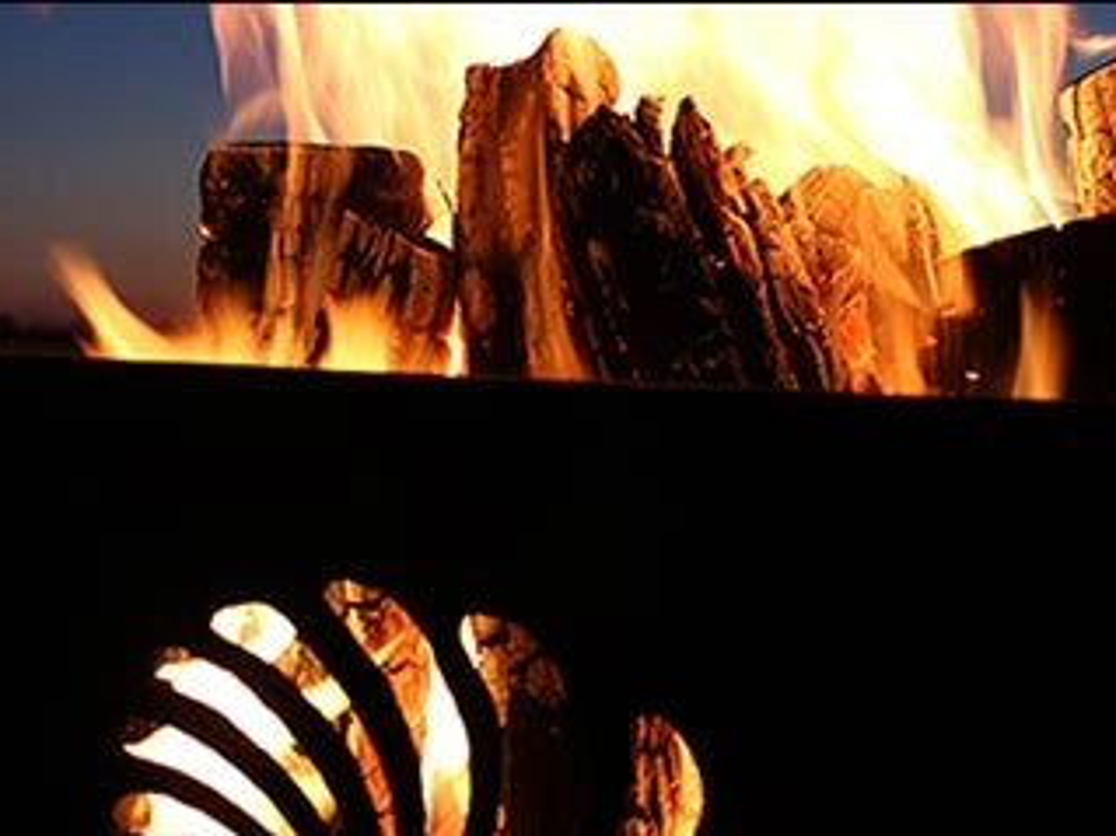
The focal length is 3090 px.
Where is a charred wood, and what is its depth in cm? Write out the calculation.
Location: (753, 264)
Edges: (683, 103), (809, 390)
Span in the image = √((809 − 683)² + (390 − 103)²) = 313 px
Physical span ≈ 16.8 cm
Distance from the camera = focal length × physical span ÷ span in the image = 3090 × 16.8 ÷ 313 = 165.9 cm
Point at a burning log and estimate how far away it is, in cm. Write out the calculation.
Location: (523, 204)
Edges: (505, 372), (554, 33)
Span in the image = √((554 − 505)² + (372 − 33)²) = 343 px
Physical span ≈ 18.9 cm
Distance from the camera = focal length × physical span ÷ span in the image = 3090 × 18.9 ÷ 343 = 170.3 cm
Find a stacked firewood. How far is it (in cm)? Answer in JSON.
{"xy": [746, 253], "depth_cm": 165.6}
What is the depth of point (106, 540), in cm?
145.5
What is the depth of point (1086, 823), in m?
1.457
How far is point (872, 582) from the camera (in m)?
1.432
